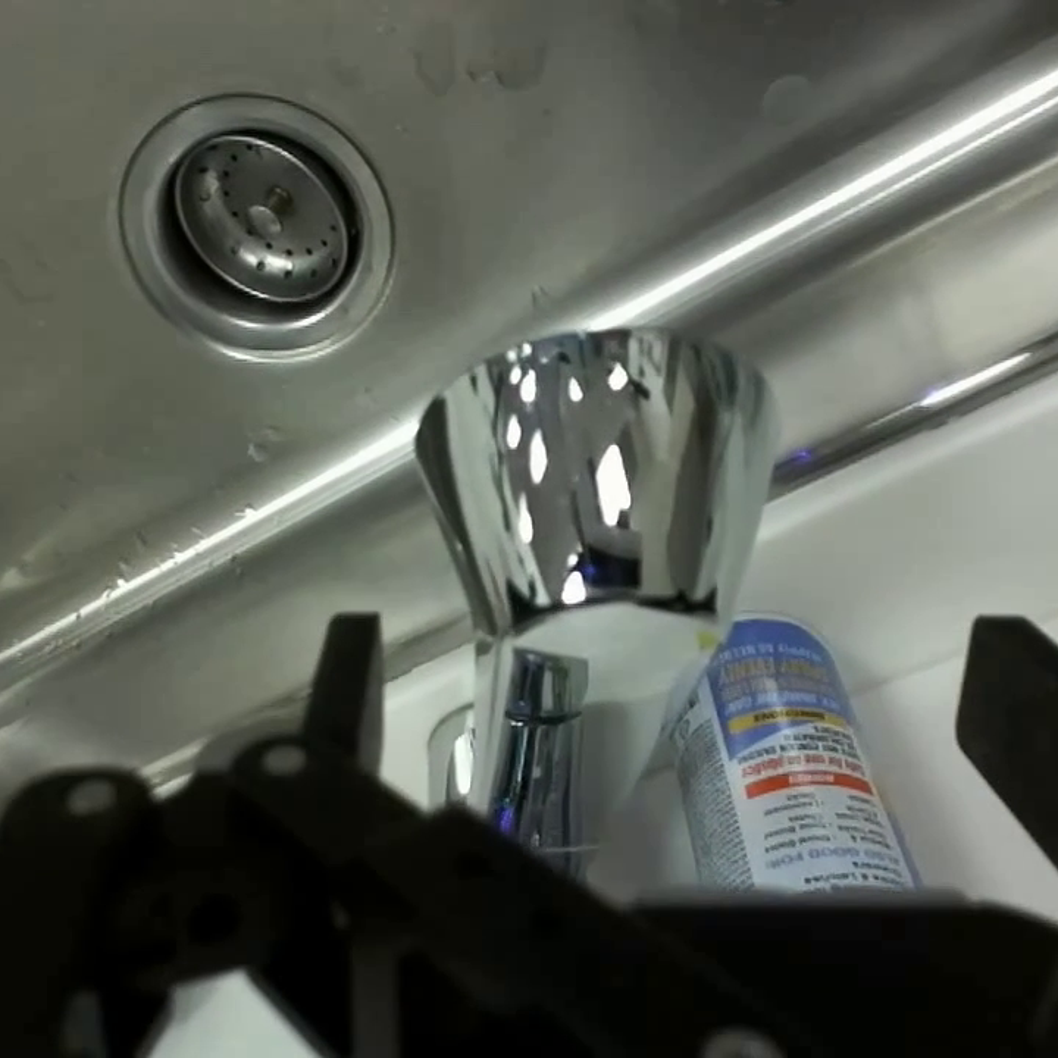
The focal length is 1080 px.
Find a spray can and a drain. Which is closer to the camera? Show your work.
Spray can: pixel (794, 832), depth ≈ 34.4 cm
Drain: pixel (253, 203), depth ≈ 45.2 cm
Comparison: 34.4 < 45.2
Closer: spray can
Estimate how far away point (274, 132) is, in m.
0.43
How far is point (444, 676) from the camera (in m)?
0.40
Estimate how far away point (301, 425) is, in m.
0.51
